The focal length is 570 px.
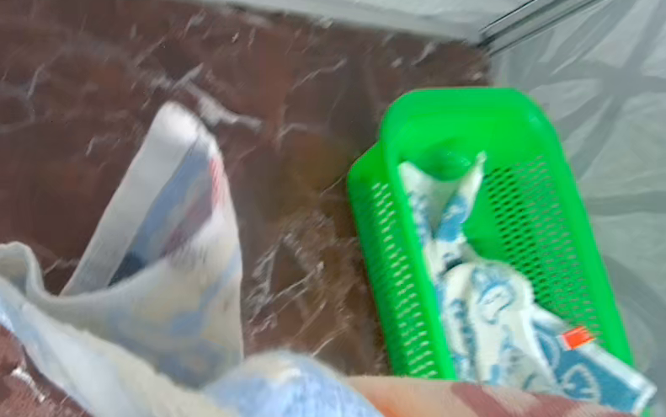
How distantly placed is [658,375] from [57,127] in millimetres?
708

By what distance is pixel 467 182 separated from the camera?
60.5 centimetres

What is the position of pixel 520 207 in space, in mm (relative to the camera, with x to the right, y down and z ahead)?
(201, -5, 666)

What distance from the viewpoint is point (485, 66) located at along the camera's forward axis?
0.784 m

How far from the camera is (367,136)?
2.000 feet

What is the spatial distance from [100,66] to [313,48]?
235 millimetres

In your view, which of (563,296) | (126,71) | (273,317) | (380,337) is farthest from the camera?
(563,296)

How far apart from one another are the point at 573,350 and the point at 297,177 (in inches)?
13.13

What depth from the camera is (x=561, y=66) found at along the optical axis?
2.562 ft

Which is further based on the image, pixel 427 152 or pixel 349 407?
pixel 427 152

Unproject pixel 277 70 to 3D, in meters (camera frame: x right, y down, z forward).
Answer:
(-0.056, -0.128, 0.549)

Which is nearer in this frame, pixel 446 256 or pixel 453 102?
pixel 453 102

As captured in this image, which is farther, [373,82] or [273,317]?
[373,82]

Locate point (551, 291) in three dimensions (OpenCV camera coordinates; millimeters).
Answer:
(226, 77, 657)

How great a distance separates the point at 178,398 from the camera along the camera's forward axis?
91 millimetres

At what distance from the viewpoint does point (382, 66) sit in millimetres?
650

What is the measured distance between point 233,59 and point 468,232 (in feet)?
1.055

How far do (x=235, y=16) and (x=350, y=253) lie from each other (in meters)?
0.241

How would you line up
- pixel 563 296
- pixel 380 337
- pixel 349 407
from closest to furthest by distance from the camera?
pixel 349 407
pixel 380 337
pixel 563 296

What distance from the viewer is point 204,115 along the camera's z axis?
48.5 centimetres

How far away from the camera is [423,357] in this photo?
492 mm

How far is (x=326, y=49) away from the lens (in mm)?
599

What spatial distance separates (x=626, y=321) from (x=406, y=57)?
1.304ft
